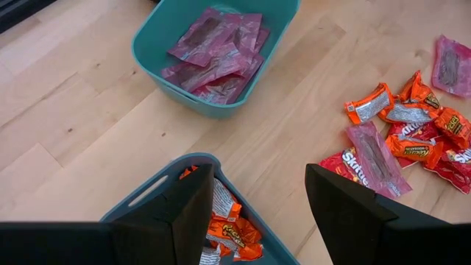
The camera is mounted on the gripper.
Along the gripper's own axes, the pink packet at 195,48 is offset from the fingertips by 7.0 centimetres to the left, 5.5 centimetres up and 25.8 centimetres forward.
The separation between the fingertips and the red pack at 421,131 measures 35.9 centimetres.
In the photo, the orange candy packet at 452,122 is found to the right of the gripper.
